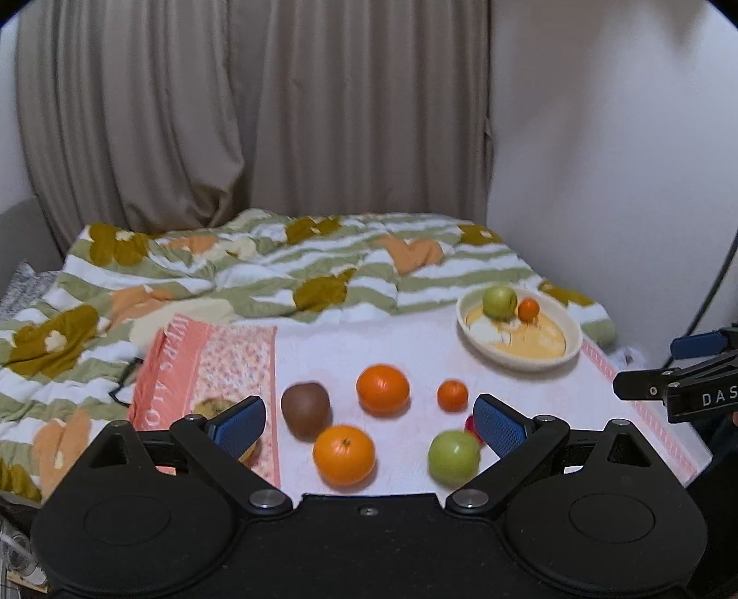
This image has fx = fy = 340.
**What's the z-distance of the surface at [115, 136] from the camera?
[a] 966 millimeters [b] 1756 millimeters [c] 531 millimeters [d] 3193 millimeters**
[a]

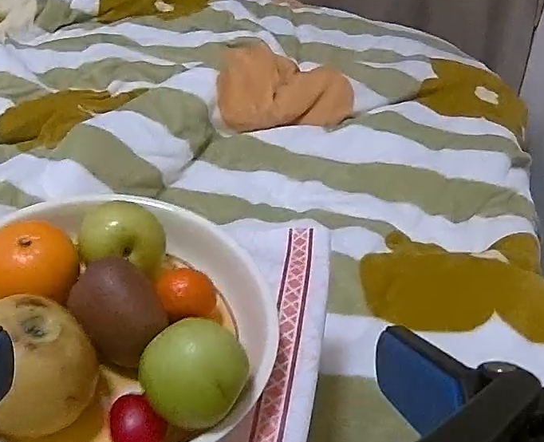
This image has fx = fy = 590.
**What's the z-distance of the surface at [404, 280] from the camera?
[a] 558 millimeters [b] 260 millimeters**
[a]

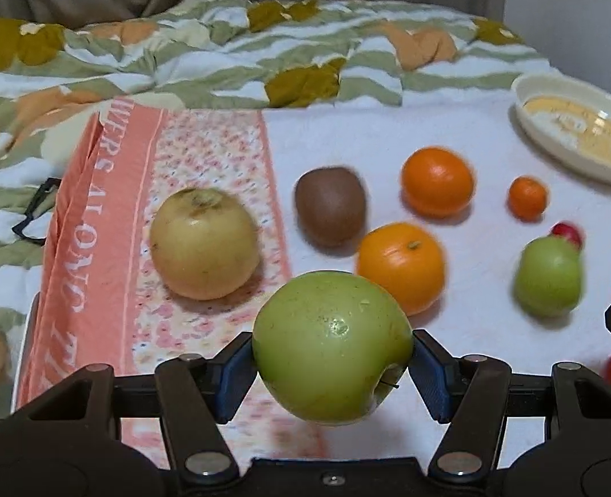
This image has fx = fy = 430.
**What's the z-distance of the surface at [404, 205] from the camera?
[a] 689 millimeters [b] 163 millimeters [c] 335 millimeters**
[c]

